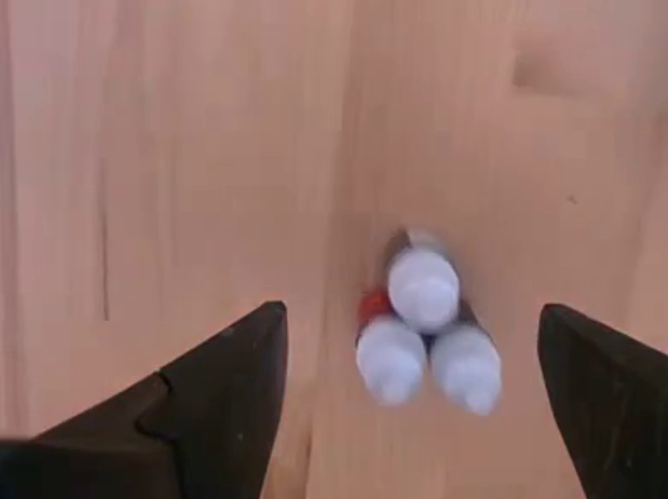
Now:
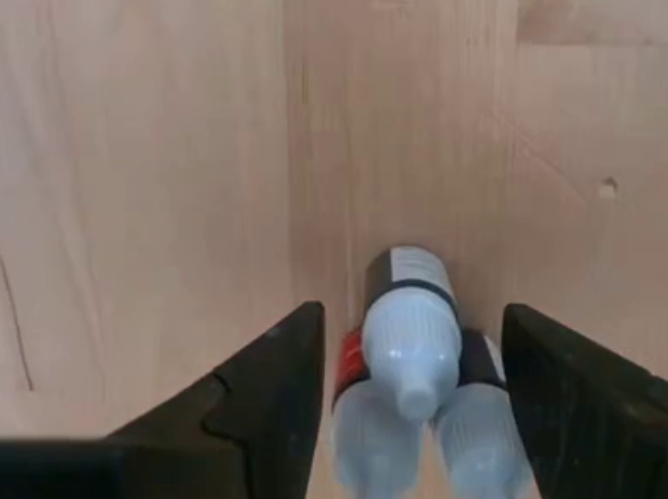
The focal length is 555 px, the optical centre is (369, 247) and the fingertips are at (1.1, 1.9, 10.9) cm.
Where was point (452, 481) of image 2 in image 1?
[447, 378]
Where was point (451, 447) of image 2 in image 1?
[446, 359]
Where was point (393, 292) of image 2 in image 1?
[411, 254]
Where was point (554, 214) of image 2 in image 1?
[529, 217]
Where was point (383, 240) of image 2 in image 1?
[400, 222]
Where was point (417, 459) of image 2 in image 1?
[421, 362]
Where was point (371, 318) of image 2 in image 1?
[393, 270]
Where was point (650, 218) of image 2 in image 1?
[597, 226]
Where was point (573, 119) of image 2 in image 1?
[548, 151]
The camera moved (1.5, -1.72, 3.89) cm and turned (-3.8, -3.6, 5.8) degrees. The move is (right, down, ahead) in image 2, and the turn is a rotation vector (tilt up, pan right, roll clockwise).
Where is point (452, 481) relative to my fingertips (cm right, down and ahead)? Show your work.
In image 1: (447, 378)
Lens distortion: small
Without the rotation = (447, 378) rotated by (3.8, 3.6, -5.8) degrees = (493, 331)
Parallax in y = 331 − 481 = -150 px
Pixels from centre = 331 − 247 = 84 px
Depth = (focal length × move down − pixels from centre × move ahead) ÷ parallax = (555 × (-1.72) − 84 × 3.89) ÷ (-150) = (-954.6 − 326.76) ÷ (-150) = -1281.36 ÷ (-150) = 8.5 cm
Right of the camera = (x − centre x) × depth ÷ focal length = (452 − 369) × 8.5 ÷ 555 = 1.3 cm
Down from the camera = (y − centre y) × depth ÷ focal length = (481 − 247) × 8.5 ÷ 555 = 3.6 cm
From the fingertips = (right, down, depth) − fingertips = (1.3, 3.6, 8.5) − (1.1, 1.9, 10.9) = (0.2, 1.7, -2.4) cm
Would closing now pinch that exact spot? maybe
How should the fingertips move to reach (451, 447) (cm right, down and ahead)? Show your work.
In image 1: (446, 359)
Lens distortion: small
Without the rotation = (446, 359) rotated by (3.8, 3.6, -5.8) degrees = (490, 312)
Parallax in y = 312 − 447 = -135 px
Pixels from centre = 312 − 247 = 65 px
Depth = (focal length × move down − pixels from centre × move ahead) ÷ parallax = (555 × (-1.72) − 65 × 3.89) ÷ (-135) = (-954.6 − 252.85) ÷ (-135) = -1207.45 ÷ (-135) = 8.9 cm
Right of the camera = (x − centre x) × depth ÷ focal length = (451 − 369) × 8.9 ÷ 555 = 1.3 cm
Down from the camera = (y − centre y) × depth ÷ focal length = (447 − 247) × 8.9 ÷ 555 = 3.2 cm
From the fingertips = (right, down, depth) − fingertips = (1.3, 3.2, 8.9) − (1.1, 1.9, 10.9) = (0.2, 1.3, -2.0) cm
Would closing now pinch that exact spot? yes
